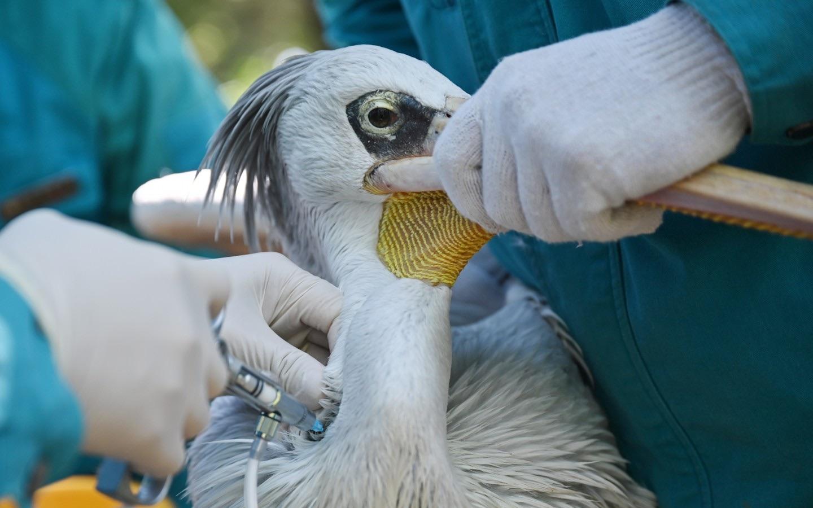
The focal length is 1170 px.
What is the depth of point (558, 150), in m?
0.457
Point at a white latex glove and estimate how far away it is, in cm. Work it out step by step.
Pixel: (280, 320)
Opposite edges: (247, 255), (318, 406)
Size in the image = √((318 - 247)² + (406 - 255)²) = 167 px
Actual size ≈ 7.9 cm
Depth = focal length × actual size / size in the image = 1170 × 7.9 / 167 = 55.3 cm
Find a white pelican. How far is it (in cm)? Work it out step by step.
Pixel: (400, 329)
Opposite edges: (276, 69), (481, 504)
Size in the image = √((481 - 276)² + (504 - 69)²) = 481 px
Actual size ≈ 23.2 cm
Depth = focal length × actual size / size in the image = 1170 × 23.2 / 481 = 56.4 cm
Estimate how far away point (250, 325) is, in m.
0.537
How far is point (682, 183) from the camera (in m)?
0.459
